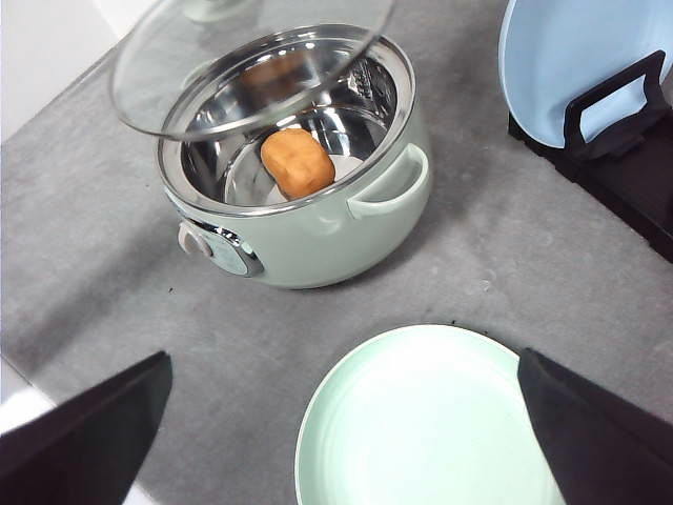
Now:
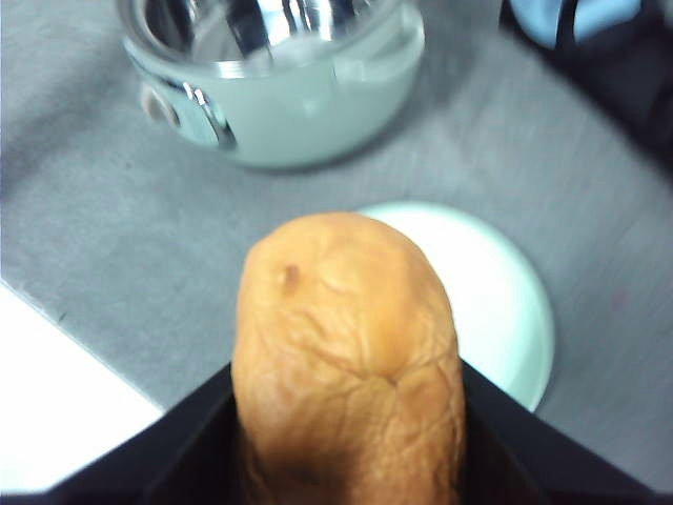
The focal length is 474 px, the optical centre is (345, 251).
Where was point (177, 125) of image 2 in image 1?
[211, 257]
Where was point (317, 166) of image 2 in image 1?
[342, 283]
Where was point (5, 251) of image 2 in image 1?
[59, 377]
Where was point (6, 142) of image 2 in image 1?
[65, 271]
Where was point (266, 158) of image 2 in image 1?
[292, 282]
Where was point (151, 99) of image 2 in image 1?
[188, 238]
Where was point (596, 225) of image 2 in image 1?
[626, 335]
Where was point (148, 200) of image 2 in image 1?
[187, 322]
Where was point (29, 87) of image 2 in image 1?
[87, 220]
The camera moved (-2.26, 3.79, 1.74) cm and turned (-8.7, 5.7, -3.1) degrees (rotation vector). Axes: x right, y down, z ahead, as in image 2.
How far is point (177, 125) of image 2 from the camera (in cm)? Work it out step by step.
Same point in image 1: (211, 257)
Lens distortion: small
Corrected for the turn = (211, 257) rotated by (8.7, -5.7, 3.1) degrees = (158, 175)
Parallax in y = 175 - 125 = 50 px
Pixels from centre = 175 - 251 = -76 px
Depth = (focal length · move down - pixels from centre · move ahead) / parallax = (474 · 3.79 - (-76) · 1.74) / 50 = (1796.46 - (-132.24)) / 50 = 1928.7 / 50 = 38.6 cm
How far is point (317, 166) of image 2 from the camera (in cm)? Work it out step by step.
Same point in image 1: (342, 283)
Lens distortion: small
Corrected for the turn = (342, 283) rotated by (8.7, -5.7, 3.1) degrees = (295, 209)
Parallax in y = 209 - 166 = 43 px
Pixels from centre = 209 - 251 = -42 px
Depth = (focal length · move down - pixels from centre · move ahead) / parallax = (474 · 3.79 - (-42) · 1.74) / 43 = (1796.46 - (-73.08)) / 43 = 1869.54 / 43 = 43.5 cm
